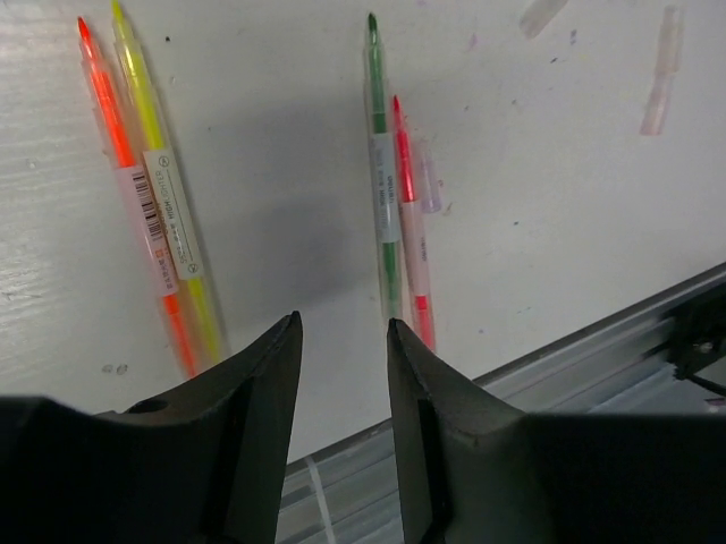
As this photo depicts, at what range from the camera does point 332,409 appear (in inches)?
9.07

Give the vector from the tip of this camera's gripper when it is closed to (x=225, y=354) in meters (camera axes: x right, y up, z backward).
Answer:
(-0.054, -0.017, -0.045)

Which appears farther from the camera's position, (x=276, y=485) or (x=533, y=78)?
(x=533, y=78)

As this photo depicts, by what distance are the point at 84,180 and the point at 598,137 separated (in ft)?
0.844

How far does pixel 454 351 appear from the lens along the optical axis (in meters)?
0.256

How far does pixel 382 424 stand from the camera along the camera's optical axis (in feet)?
0.820

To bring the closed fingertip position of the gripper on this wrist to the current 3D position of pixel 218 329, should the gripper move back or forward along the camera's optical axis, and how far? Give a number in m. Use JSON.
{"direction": "forward", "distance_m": 0.041}

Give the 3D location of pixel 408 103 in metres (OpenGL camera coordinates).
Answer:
(0.021, 0.076, -0.196)

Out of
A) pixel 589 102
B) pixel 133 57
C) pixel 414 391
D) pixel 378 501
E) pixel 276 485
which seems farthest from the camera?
pixel 378 501

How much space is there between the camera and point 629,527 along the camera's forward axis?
3.0 centimetres

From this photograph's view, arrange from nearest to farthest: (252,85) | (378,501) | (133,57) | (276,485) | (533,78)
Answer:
(276,485) < (133,57) < (252,85) < (533,78) < (378,501)

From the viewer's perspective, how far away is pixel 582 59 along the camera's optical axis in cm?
23.1

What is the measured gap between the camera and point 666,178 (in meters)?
0.292

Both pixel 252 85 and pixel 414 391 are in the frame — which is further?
pixel 252 85

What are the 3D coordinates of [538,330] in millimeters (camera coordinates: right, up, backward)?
(113, -35, -283)

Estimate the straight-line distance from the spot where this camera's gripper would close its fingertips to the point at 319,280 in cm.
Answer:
5.8

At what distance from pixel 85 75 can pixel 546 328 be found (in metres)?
0.272

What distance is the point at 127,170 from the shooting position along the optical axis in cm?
15.3

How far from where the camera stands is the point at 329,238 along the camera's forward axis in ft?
0.654

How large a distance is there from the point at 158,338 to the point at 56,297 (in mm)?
39

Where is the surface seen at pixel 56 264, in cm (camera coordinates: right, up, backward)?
(-10.9, 0.4, -15.7)

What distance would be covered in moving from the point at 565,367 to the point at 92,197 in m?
0.296

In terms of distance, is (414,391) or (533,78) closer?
(414,391)

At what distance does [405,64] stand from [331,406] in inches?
6.57

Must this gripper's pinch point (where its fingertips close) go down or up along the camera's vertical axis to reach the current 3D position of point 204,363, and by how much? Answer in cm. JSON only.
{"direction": "down", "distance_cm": 2.0}

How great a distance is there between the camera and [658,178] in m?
0.288

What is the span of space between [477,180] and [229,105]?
124mm
